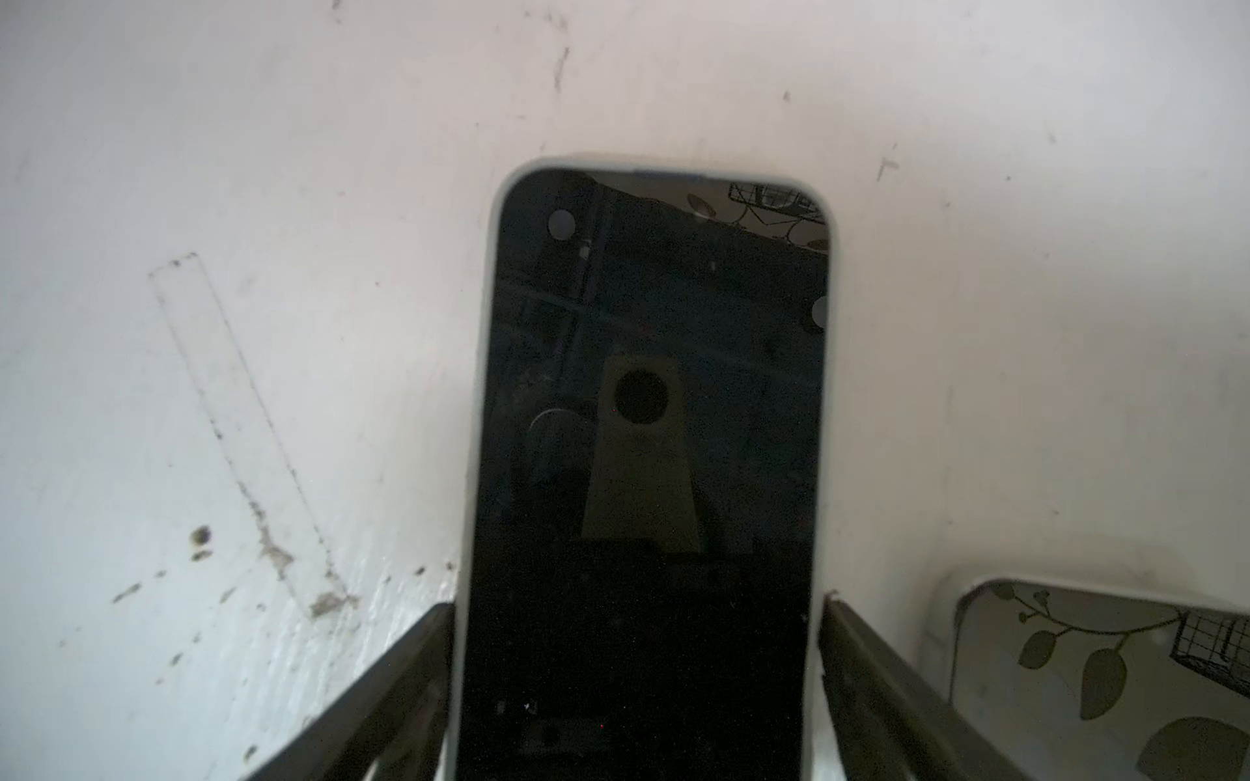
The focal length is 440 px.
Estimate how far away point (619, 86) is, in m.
0.106
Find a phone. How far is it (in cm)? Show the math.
Pixel: (635, 625)
Opposite edges: (475, 468), (818, 493)
Size in the image = sqrt((818 - 475)^2 + (493 - 468)^2) = 344 px
Real size: about 7.0 cm
Distance = focal length * real size / size in the image = 440 * 7.0 / 344 = 9.0 cm
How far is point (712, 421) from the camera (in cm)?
9.1
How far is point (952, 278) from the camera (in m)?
0.105
